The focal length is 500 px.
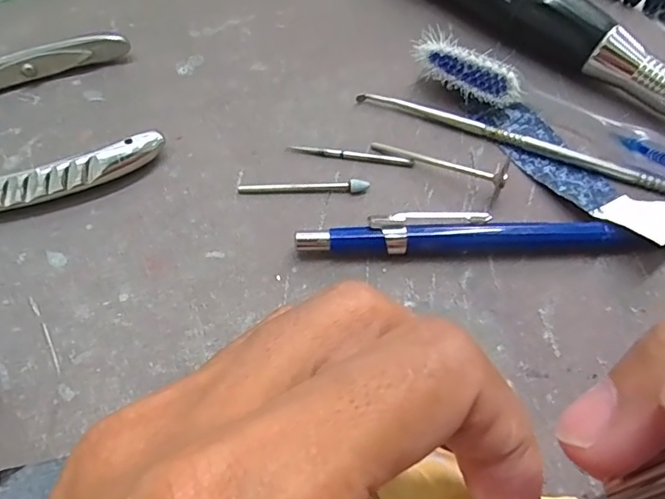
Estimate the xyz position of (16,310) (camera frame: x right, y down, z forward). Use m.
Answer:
(-0.090, 0.017, 0.141)

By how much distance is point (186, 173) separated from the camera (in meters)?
0.17

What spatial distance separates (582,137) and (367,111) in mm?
78

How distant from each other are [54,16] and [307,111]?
0.361 feet

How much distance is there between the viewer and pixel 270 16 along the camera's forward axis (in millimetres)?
203

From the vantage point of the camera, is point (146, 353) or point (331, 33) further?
point (331, 33)

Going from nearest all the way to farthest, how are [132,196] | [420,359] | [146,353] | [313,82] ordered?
[420,359], [146,353], [132,196], [313,82]

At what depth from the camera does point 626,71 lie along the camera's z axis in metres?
0.18

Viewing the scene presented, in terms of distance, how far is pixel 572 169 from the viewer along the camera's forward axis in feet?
0.57

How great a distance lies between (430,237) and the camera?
148 millimetres

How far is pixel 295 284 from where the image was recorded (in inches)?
5.86

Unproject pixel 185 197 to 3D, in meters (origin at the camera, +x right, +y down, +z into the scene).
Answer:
(-0.048, -0.017, 0.161)

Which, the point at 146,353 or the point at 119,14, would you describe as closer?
the point at 146,353

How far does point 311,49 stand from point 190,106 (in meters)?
0.05

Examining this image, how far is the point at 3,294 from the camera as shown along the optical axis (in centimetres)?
14.3

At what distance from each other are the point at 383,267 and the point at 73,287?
0.300ft

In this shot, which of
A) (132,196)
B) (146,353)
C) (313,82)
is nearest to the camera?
(146,353)

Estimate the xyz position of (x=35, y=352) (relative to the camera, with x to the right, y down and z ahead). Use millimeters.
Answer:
(-81, 28, 136)

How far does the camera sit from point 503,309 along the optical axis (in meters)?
0.15

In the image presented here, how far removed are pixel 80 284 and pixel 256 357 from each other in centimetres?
8.3

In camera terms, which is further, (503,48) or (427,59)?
(503,48)

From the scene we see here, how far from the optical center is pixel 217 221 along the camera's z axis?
0.16 metres

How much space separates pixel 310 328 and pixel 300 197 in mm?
76
